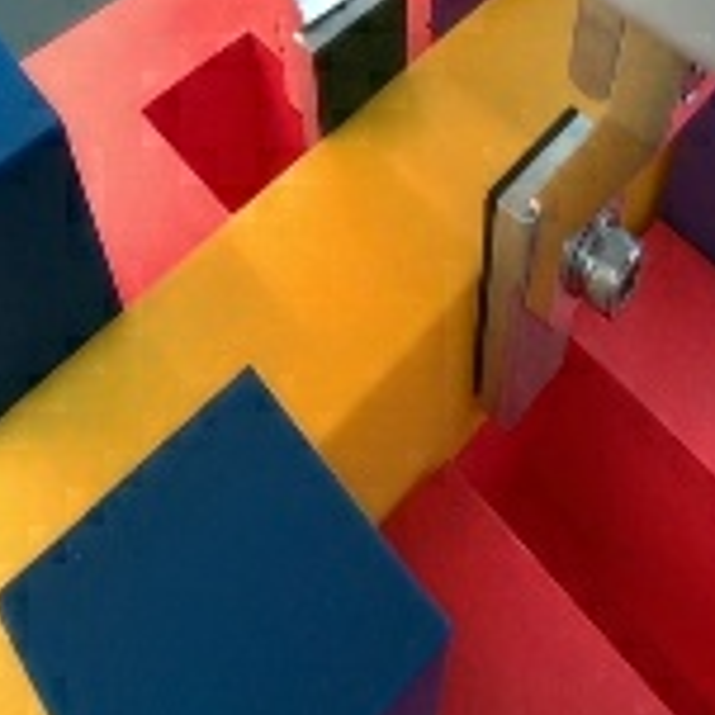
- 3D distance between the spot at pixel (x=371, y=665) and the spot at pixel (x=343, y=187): 7.9 cm
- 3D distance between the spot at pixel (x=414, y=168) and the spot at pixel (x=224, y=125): 9.0 cm
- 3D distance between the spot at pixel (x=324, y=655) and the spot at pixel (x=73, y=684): 2.2 cm
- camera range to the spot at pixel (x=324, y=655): 6.4 cm
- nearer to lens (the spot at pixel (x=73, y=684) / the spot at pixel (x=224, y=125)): the spot at pixel (x=73, y=684)
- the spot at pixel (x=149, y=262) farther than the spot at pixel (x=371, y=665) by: 9.9 cm
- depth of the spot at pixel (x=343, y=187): 13.0 cm
